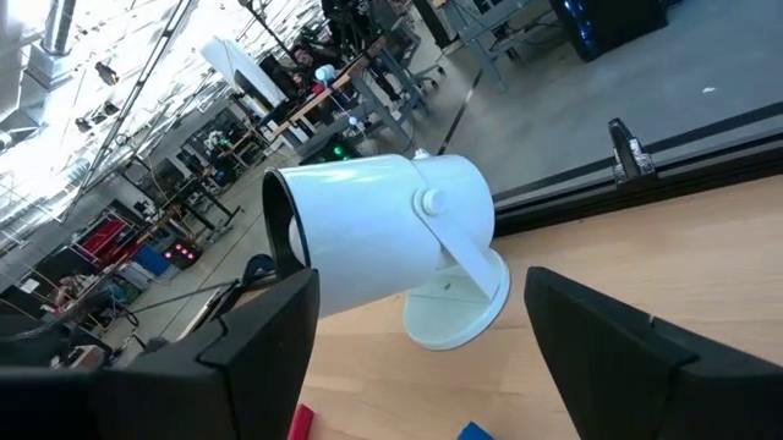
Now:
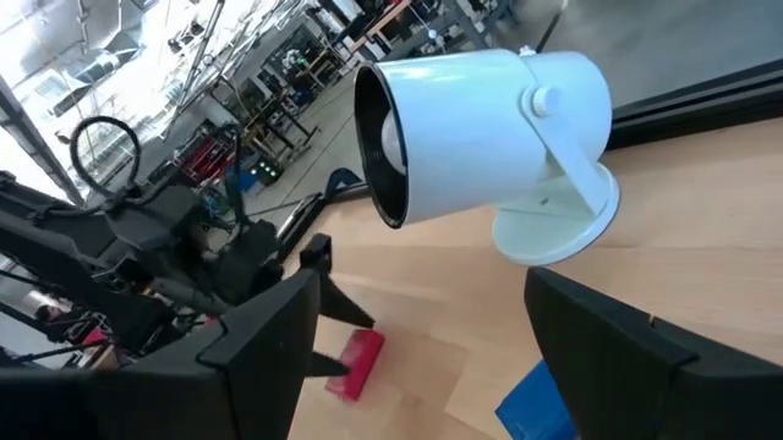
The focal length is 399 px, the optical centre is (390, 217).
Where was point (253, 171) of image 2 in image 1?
[168, 254]
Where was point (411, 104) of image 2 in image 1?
[312, 208]
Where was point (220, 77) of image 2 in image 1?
[134, 157]
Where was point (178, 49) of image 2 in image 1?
[87, 128]
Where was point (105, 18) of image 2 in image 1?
[0, 95]
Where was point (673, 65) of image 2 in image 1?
[559, 151]
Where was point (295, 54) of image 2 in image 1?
[218, 135]
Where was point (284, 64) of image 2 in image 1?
[206, 144]
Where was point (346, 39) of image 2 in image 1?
[270, 123]
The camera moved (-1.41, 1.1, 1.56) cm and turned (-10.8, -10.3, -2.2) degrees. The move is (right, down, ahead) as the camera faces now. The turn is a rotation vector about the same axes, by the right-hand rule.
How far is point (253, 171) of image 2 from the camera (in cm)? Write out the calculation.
In image 1: (168, 254)
Lens distortion: small
Corrected for the turn = (168, 254) rotated by (10.8, 10.3, 2.2) degrees = (254, 172)
Disparity in x = 254 - 253 = 1 px, too small to triangulate
Depth: about 512.0 cm
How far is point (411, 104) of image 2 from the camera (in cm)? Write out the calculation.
In image 1: (312, 208)
Lens distortion: small
Corrected for the turn = (312, 208) rotated by (10.8, 10.3, 2.2) degrees = (386, 131)
Disparity in y = 131 - 104 = 27 px
Pixels from centre = 131 - 217 = -86 px
Depth = (focal length * move down - pixels from centre * move ahead) / disparity = (399 * 1.1 - (-86) * 1.56) / 27 = (438.9 - (-134.16)) / 27 = 573.06 / 27 = 21.2 cm
